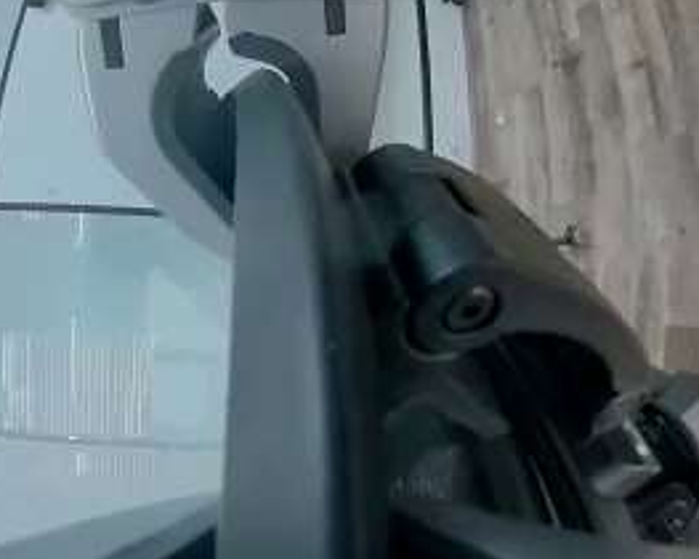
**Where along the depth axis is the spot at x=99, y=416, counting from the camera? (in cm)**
114.2

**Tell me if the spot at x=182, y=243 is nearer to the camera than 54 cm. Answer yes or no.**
no

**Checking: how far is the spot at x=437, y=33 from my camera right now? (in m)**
1.670

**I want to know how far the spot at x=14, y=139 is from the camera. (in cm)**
83.3

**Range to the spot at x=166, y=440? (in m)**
1.221

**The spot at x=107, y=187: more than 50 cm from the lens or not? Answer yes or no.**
yes

